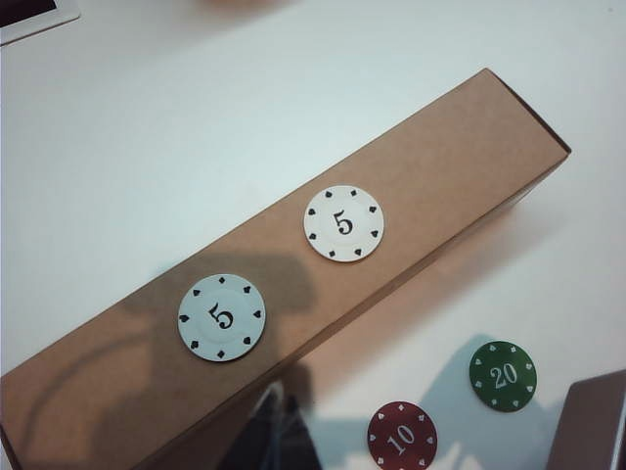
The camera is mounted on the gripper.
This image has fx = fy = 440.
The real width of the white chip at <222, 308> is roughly 3.8 centimeters.
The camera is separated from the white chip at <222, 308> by 19.9 centimeters.
